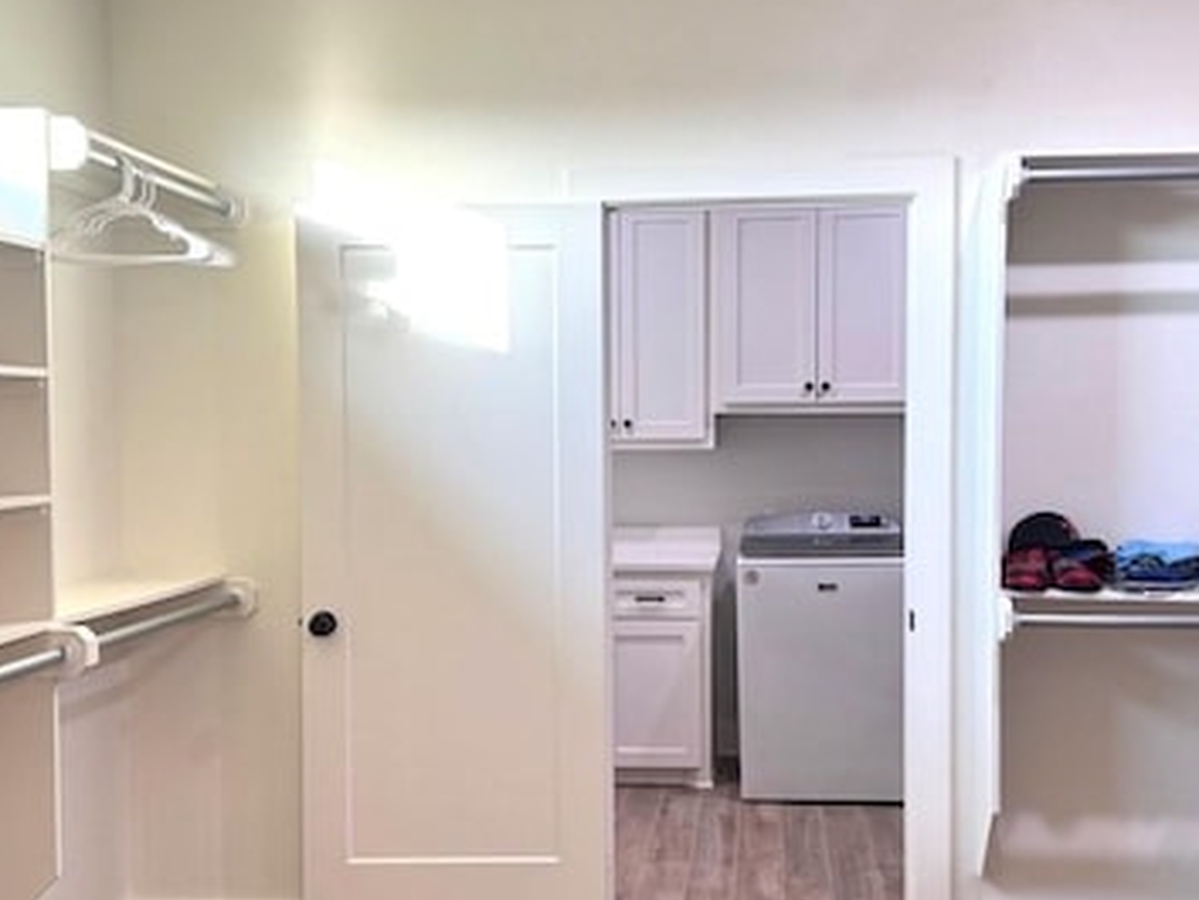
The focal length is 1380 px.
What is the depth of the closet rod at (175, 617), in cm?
335.0
